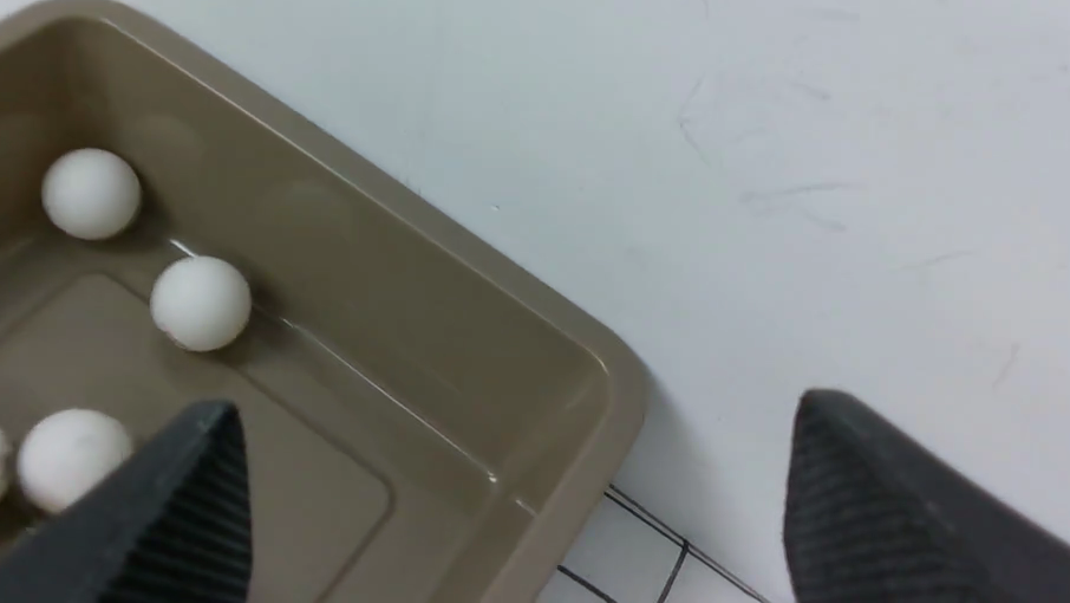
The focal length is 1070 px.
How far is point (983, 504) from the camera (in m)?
0.091
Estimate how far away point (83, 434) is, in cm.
40.4
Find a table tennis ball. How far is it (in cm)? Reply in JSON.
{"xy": [92, 190], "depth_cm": 47.0}
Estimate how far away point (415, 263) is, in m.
0.434
